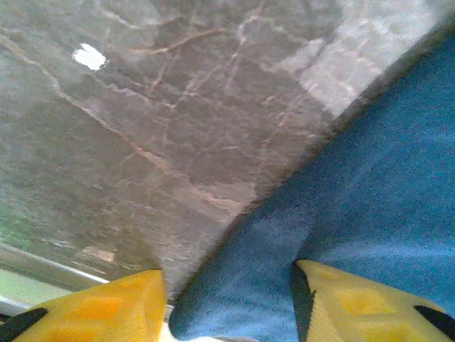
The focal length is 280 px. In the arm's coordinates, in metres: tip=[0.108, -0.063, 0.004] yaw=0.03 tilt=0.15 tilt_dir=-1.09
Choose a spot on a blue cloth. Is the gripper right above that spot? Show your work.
Blue cloth: pixel (367, 211)
Going straight down, the gripper lands at: (227, 275)
Error right in the picture ≈ 0.038 m
Error up in the picture ≈ 0.029 m
Picture right, in the arm's axes = (cos(yaw), sin(yaw)) = (cos(0.03), sin(0.03)) = (1.000, 0.030)
Picture up, in the arm's axes = (-sin(yaw), cos(yaw)) = (-0.030, 1.000)
Move = error right * picture right + error up * picture up = 0.038 * (1.000, 0.030) + 0.029 * (-0.030, 1.000) = (0.037, 0.030) m
Target = tip + move = (0.108, -0.063) + (0.037, 0.030) = (0.145, -0.033) m
Length of the move = sqrt(0.037^2 + 0.030^2) = 0.048 m
Lined up (within 0.02 m)? 0.048 >= 0.02, so no
